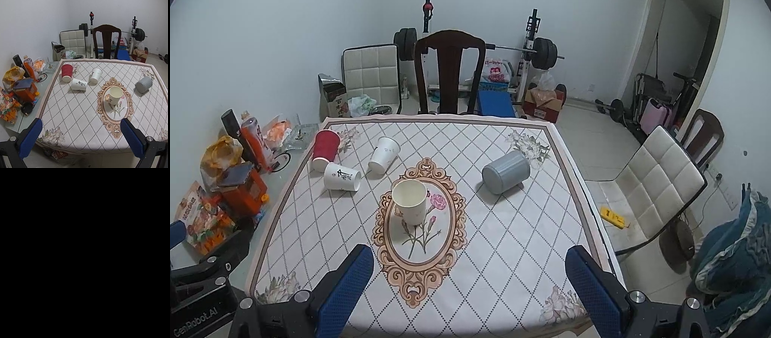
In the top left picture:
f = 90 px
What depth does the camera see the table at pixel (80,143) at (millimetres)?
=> 383 millimetres.
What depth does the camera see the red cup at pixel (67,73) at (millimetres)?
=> 613 millimetres.
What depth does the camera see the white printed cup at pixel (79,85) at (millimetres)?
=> 542 millimetres.
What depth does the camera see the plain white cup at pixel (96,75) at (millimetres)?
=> 580 millimetres.
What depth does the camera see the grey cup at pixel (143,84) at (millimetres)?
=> 472 millimetres.
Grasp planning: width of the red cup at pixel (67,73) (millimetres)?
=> 75 millimetres.
